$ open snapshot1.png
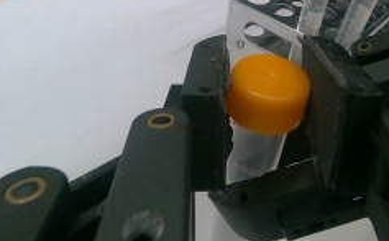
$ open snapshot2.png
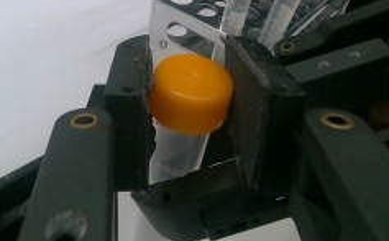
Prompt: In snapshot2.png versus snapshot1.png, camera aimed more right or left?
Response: right

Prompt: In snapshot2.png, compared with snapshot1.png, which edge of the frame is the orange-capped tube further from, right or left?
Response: right

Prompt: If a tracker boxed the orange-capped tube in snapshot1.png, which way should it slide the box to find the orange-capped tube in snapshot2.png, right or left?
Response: left

